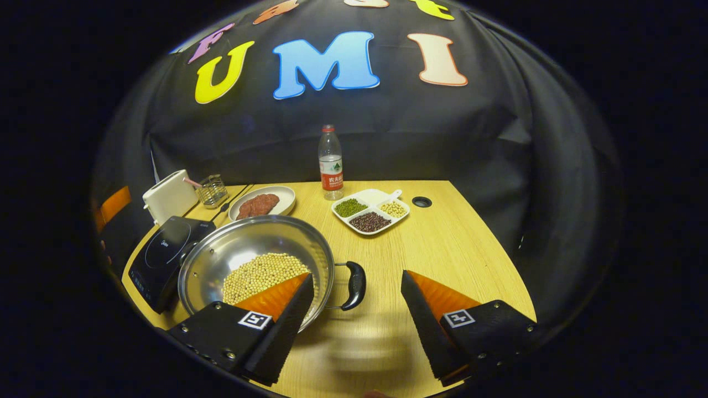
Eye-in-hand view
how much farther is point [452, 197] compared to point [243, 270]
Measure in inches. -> 8.0 inches
